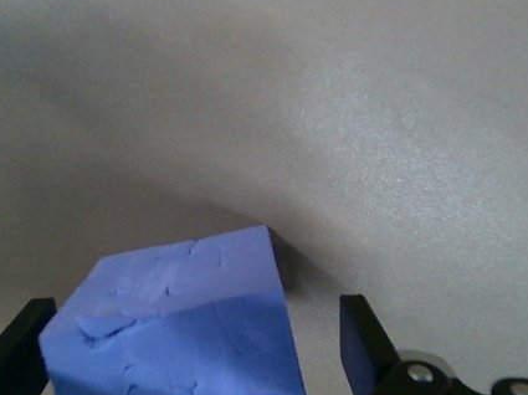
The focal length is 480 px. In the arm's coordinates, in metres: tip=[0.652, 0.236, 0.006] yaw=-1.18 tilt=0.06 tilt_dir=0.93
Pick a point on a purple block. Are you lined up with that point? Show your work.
Purple block: at (174, 333)
Where the gripper would land: (199, 304)
Error right in the picture ≈ -0.002 m
Error up in the picture ≈ 0.015 m (measured parallel to the ground, though from here the point appears below the landing spot)
Picture right, in the arm's axes = (cos(yaw), sin(yaw)) = (cos(-1.18), sin(-1.18)) = (0.381, -0.925)
Picture up, in the arm's axes = (-sin(yaw), cos(yaw)) = (0.925, 0.381)
Move = error right × picture right + error up × picture up = -0.002 × (0.381, -0.925) + 0.015 × (0.925, 0.381) = (0.013, 0.008) m
Target = tip + move = (0.652, 0.236) + (0.013, 0.008) = (0.665, 0.244) m
Length of the move = √(0.013² + 0.008²) = 0.015 m
Lined up (within 0.02 m)? 0.015 < 0.02, so yes
